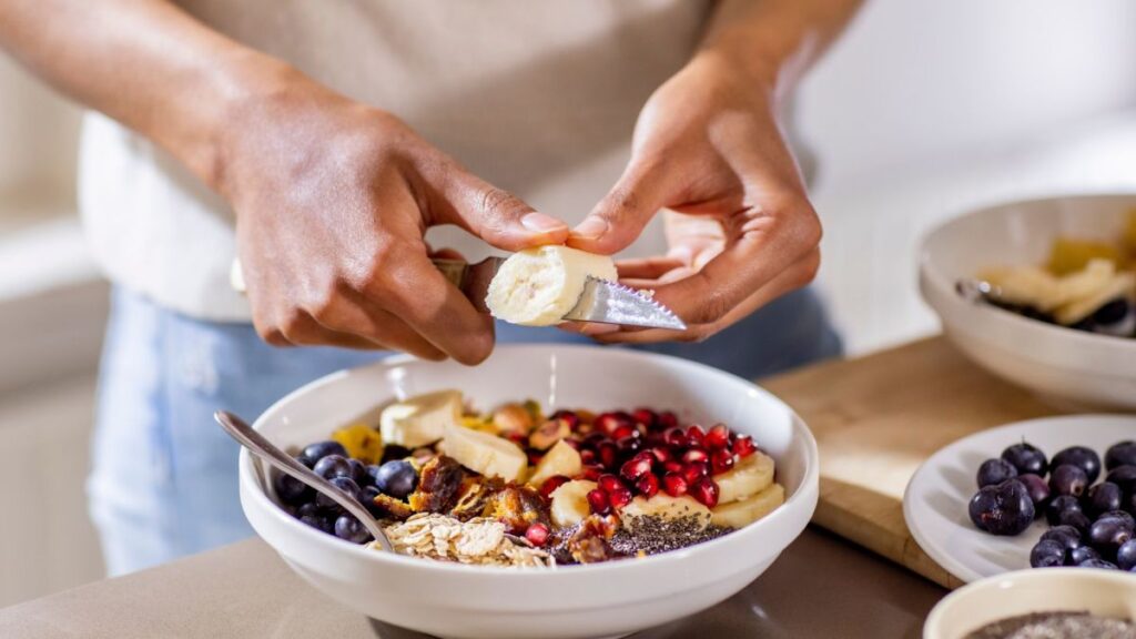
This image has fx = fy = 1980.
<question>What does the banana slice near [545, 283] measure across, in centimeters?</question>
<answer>~3.2 cm</answer>
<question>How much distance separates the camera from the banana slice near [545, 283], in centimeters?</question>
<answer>~80.0 cm</answer>
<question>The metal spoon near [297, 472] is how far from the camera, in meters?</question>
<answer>~0.778 m</answer>
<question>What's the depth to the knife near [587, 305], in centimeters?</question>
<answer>~79.7 cm</answer>
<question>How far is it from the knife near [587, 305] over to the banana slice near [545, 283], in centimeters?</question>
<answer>~2.0 cm</answer>
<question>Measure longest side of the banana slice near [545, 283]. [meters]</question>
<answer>~0.054 m</answer>
